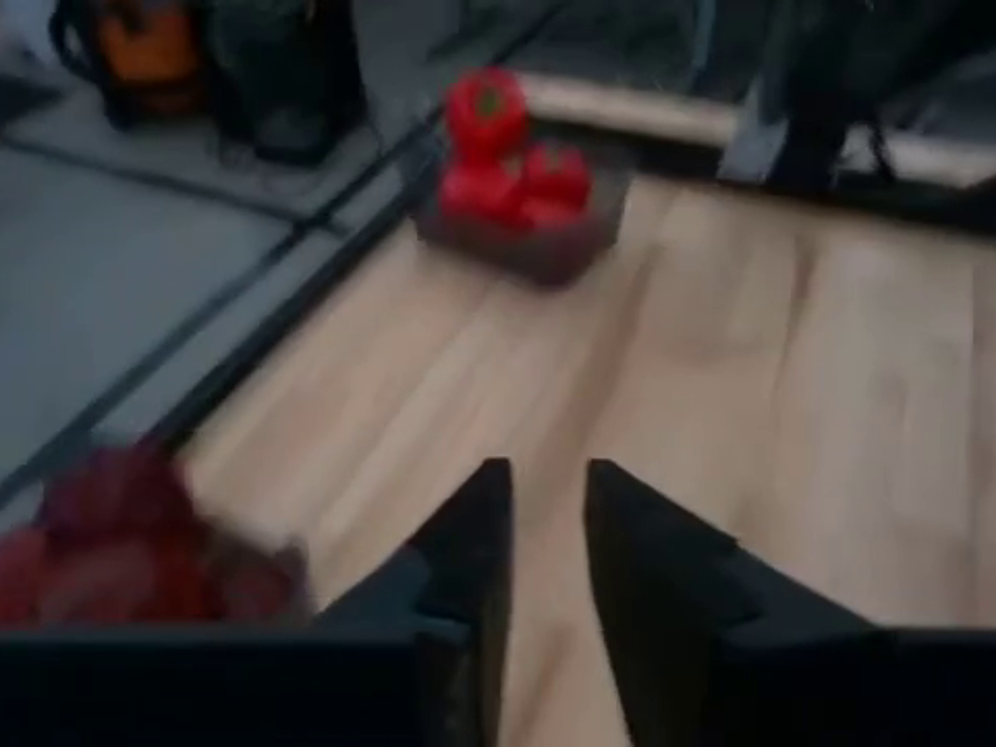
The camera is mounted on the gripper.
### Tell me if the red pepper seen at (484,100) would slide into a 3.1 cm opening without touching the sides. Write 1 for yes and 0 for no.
0

